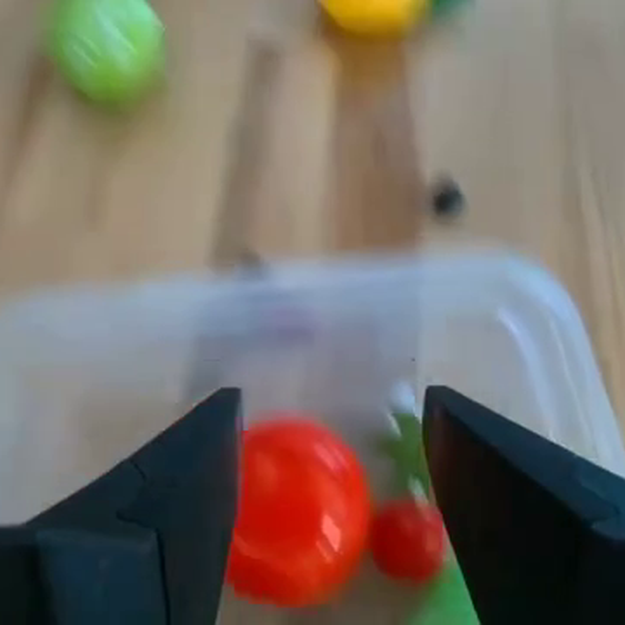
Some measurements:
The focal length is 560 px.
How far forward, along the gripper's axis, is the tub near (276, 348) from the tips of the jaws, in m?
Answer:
0.106 meters.
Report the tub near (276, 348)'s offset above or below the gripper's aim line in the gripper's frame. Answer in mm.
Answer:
Down: 34 millimeters.
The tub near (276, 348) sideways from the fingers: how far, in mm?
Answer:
Left: 13 millimeters.
